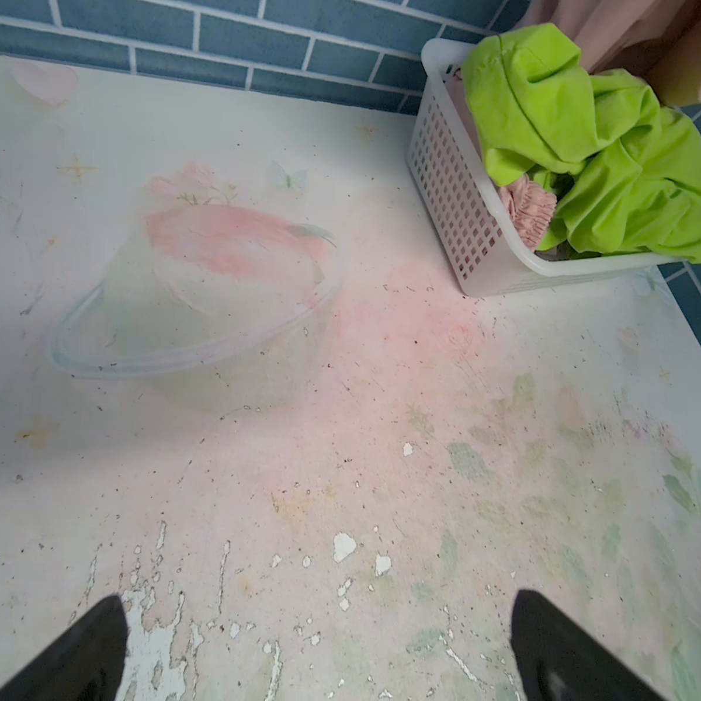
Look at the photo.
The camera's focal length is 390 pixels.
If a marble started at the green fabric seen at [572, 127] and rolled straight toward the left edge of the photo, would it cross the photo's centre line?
yes
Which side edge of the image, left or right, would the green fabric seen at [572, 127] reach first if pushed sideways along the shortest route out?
right
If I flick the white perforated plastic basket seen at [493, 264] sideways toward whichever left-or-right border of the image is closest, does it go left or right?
right
